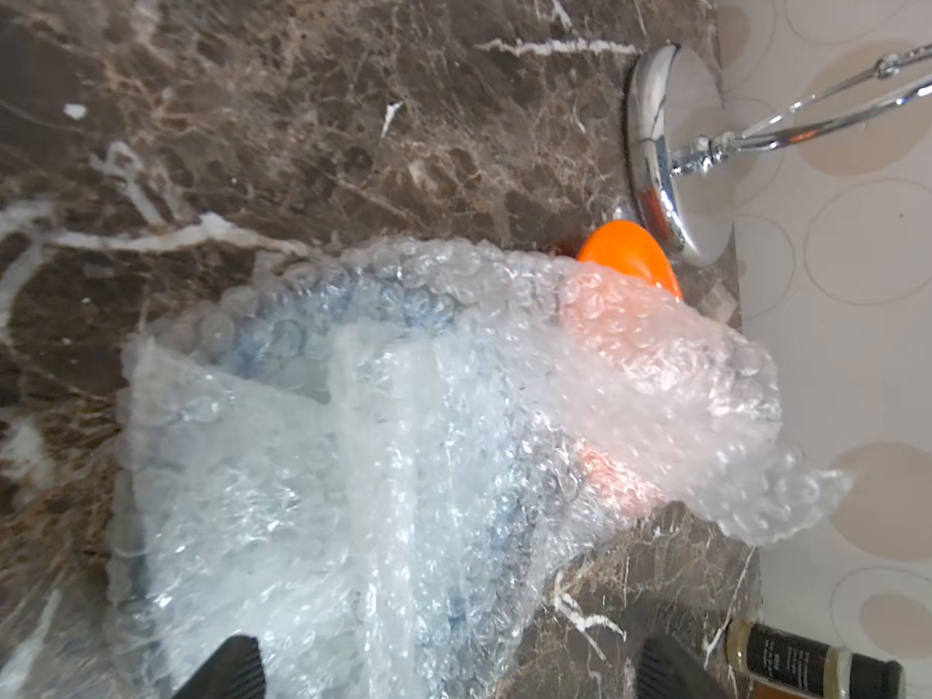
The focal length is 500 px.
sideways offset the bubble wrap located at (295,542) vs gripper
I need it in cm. left by 3.9
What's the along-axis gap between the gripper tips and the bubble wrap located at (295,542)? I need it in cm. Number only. 3.6
